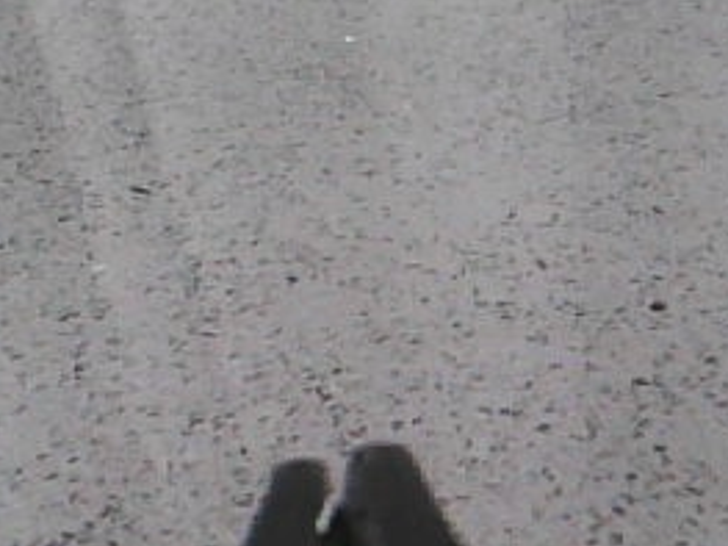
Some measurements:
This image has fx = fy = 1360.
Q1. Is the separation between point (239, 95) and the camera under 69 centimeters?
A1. yes

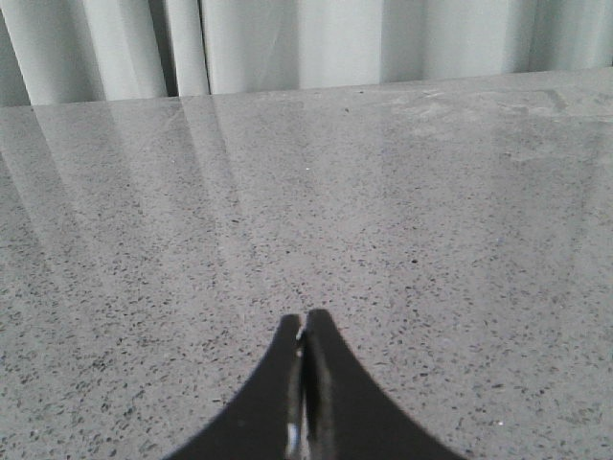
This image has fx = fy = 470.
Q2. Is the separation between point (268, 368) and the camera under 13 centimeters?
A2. yes

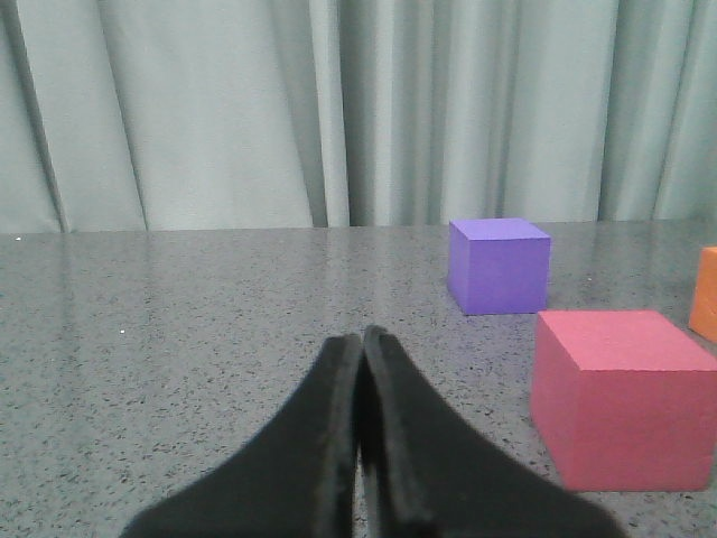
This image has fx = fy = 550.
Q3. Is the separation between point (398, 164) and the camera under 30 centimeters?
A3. no

